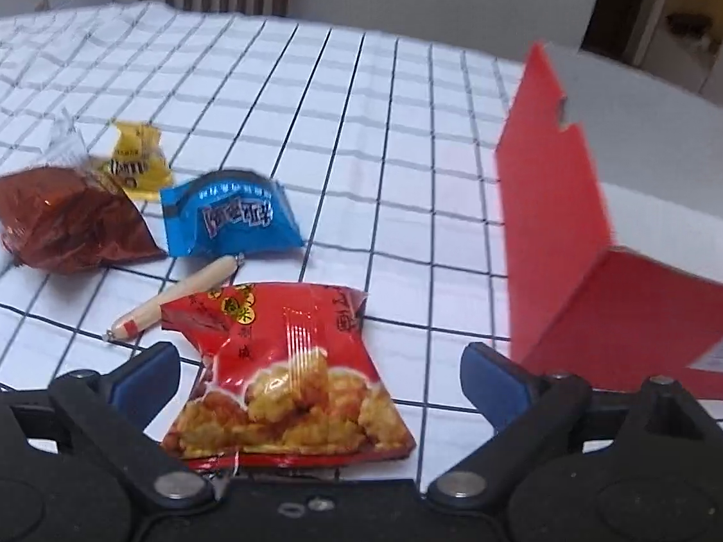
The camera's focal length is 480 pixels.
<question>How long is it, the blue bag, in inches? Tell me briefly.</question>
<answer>My estimate is 2.9 inches.</answer>
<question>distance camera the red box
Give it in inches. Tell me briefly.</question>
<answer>Around 12.5 inches.</answer>
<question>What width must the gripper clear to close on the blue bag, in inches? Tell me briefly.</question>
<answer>Close to 1.9 inches.</answer>
